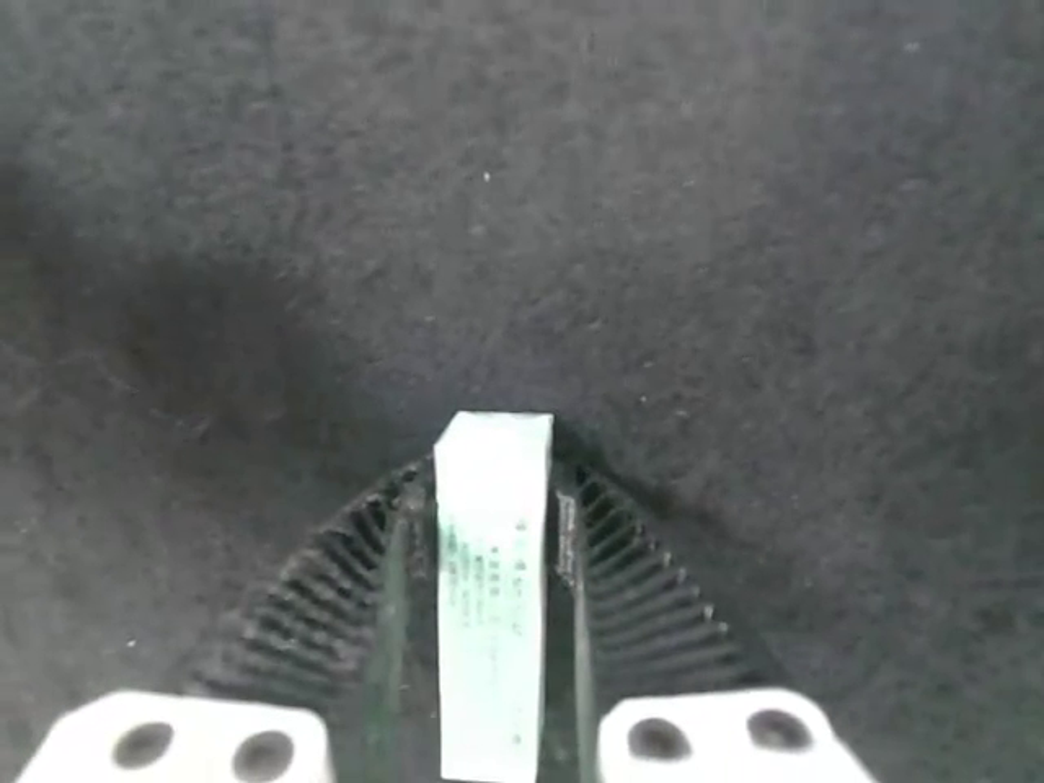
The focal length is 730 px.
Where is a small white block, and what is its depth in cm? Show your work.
Pixel: (490, 620)
Endpoints: (438, 595), (545, 599)
Size in pixels = sqrt((545 - 438)^2 + (599 - 595)^2) = 107 px
True size: about 1.8 cm
Distance from the camera = focal length * true size / size in pixels = 730 * 1.8 / 107 = 12.3 cm
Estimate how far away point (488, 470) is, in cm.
11.4
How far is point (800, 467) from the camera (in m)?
0.12
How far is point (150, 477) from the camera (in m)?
0.13
